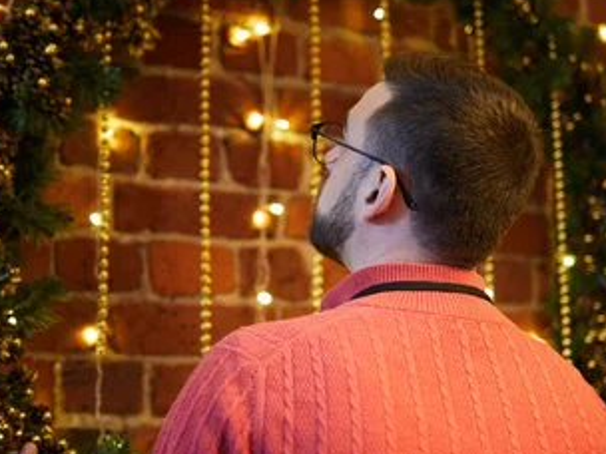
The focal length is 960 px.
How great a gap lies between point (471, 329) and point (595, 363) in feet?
2.93

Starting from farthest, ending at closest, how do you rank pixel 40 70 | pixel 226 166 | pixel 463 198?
1. pixel 226 166
2. pixel 40 70
3. pixel 463 198

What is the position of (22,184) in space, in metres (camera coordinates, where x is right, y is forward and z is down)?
(-0.46, 1.57, -0.07)

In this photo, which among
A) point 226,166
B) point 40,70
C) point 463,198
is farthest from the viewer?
point 226,166

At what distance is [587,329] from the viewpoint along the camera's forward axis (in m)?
1.99

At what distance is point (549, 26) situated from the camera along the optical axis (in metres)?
2.05

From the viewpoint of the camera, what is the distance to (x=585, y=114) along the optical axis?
6.86 ft

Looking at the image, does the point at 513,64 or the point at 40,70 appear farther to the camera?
the point at 513,64

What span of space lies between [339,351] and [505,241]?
1059mm

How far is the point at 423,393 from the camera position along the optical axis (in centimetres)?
105

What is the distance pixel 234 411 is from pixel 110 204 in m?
0.77

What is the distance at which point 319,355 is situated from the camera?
1046 millimetres

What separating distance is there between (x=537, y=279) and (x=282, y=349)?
3.73 ft

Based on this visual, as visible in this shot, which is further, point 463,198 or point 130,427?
point 130,427

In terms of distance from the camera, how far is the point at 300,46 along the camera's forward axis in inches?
74.9

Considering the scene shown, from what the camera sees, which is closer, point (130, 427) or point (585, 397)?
point (585, 397)

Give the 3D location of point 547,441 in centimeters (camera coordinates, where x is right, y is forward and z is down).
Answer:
(28, 111, 24)

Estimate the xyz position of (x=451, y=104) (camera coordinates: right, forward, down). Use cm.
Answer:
(18, 118, -15)

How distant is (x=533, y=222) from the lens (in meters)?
2.08

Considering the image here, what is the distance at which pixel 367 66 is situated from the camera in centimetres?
197

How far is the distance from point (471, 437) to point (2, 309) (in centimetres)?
76

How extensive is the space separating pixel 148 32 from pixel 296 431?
887 mm

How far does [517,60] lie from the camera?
2.06 meters
